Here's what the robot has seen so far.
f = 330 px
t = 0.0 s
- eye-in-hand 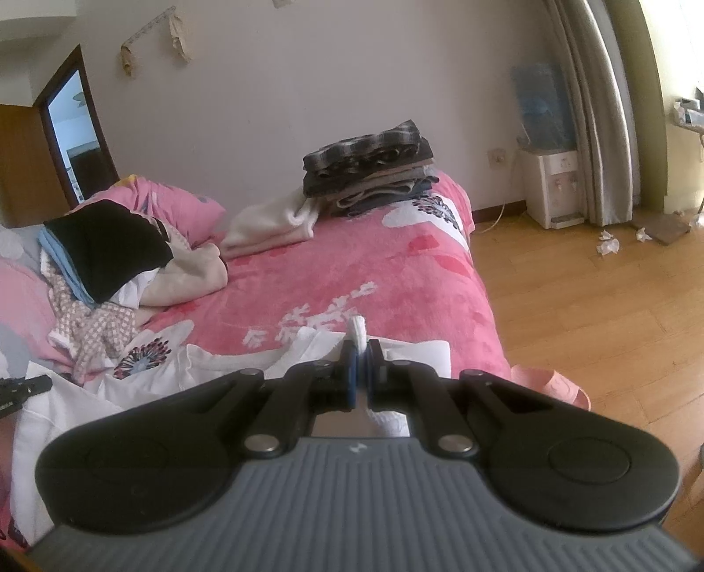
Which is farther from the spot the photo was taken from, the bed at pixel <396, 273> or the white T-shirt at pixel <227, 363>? the bed
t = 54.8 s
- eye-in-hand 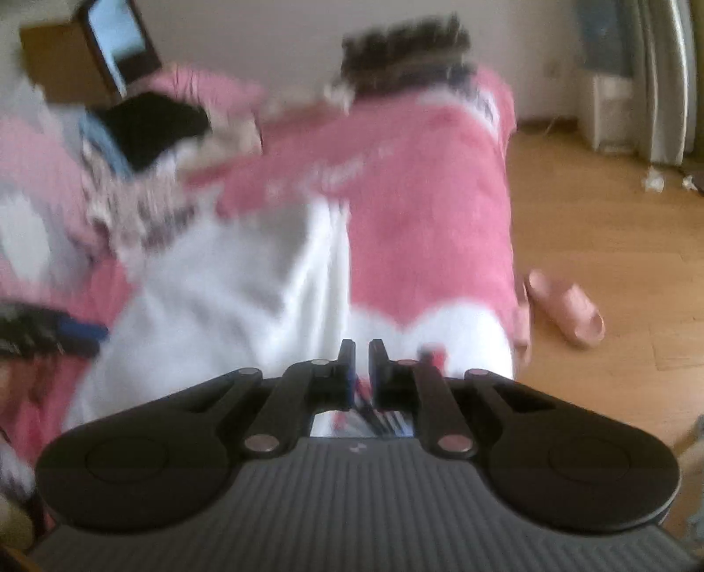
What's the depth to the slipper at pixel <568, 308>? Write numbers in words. six hundred twenty millimetres
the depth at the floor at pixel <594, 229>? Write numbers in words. eight hundred twenty-two millimetres
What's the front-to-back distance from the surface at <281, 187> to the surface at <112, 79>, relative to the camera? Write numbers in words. one thousand three hundred thirty-one millimetres
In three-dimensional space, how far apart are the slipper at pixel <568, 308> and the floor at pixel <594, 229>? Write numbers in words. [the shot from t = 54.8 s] four hundred one millimetres
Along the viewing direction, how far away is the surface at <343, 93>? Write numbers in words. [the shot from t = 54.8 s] five hundred ninety millimetres
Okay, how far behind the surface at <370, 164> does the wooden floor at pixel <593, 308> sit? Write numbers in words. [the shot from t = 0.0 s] two hundred forty-four millimetres
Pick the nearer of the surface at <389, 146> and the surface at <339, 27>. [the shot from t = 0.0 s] the surface at <389, 146>
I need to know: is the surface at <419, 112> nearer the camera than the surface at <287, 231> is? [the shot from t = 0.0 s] no
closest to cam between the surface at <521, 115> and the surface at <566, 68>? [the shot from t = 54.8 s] the surface at <566, 68>
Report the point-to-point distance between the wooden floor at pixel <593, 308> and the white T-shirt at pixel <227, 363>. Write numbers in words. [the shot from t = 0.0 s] one thousand seventeen millimetres
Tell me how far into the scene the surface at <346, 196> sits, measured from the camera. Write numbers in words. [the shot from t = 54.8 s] three hundred twenty-five millimetres
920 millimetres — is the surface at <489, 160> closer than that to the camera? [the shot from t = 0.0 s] no
